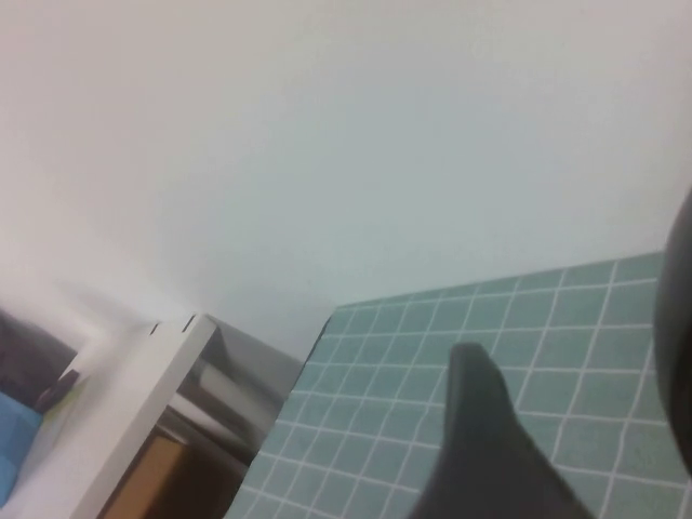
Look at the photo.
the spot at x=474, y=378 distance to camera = 100 mm
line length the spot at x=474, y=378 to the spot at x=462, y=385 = 3 mm
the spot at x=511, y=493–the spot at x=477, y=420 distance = 16 mm
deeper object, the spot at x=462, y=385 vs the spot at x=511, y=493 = the spot at x=462, y=385
